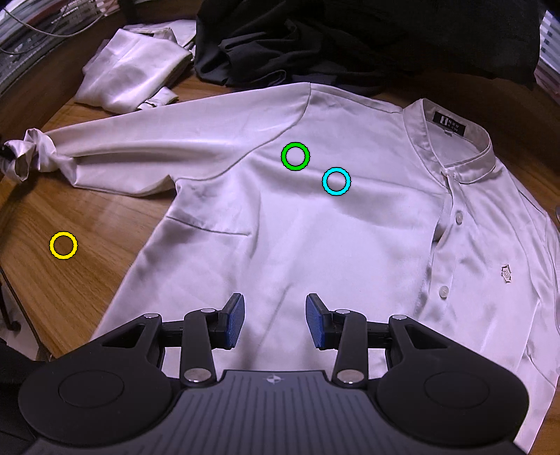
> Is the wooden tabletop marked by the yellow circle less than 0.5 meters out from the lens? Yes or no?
yes
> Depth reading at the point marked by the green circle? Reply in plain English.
The distance from the camera to the point marked by the green circle comes out to 0.243 meters.
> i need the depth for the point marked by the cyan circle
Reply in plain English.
From the lens, the point marked by the cyan circle is about 0.227 meters away.
